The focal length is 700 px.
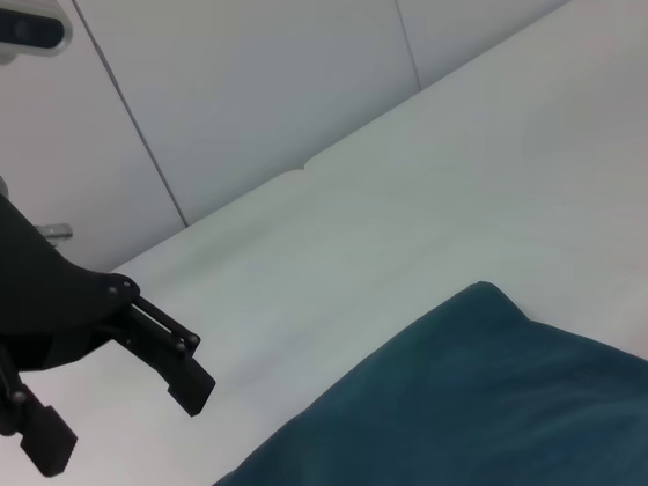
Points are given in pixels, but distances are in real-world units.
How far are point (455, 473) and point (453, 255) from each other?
0.730 ft

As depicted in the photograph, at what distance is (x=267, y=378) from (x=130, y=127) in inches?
15.78

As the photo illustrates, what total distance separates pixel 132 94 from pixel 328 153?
9.57 inches

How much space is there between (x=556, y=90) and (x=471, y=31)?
24.1 centimetres

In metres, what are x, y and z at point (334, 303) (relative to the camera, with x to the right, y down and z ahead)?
(0.009, 0.049, 0.564)

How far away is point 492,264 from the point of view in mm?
534

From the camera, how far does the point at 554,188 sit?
23.68 inches

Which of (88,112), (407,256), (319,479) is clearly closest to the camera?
(319,479)

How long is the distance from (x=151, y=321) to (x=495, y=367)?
0.221 metres

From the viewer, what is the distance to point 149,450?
0.487 metres

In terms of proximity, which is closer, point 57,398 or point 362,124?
point 57,398

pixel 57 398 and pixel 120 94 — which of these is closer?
pixel 57 398

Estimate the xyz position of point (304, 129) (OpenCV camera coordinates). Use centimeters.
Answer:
(-2.4, -14.5, 88.7)

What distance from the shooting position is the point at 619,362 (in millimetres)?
403

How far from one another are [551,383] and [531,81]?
0.518 meters

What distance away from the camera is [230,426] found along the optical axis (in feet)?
1.566

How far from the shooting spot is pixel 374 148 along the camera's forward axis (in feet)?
2.722

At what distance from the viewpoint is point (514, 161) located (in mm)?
672

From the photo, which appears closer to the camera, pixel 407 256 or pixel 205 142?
pixel 407 256

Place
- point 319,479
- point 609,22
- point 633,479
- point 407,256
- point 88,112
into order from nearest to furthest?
1. point 633,479
2. point 319,479
3. point 407,256
4. point 88,112
5. point 609,22

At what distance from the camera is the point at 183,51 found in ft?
2.600

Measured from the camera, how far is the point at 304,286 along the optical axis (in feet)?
1.990

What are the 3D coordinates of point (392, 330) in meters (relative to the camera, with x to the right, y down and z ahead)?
(0.050, 0.063, 0.506)
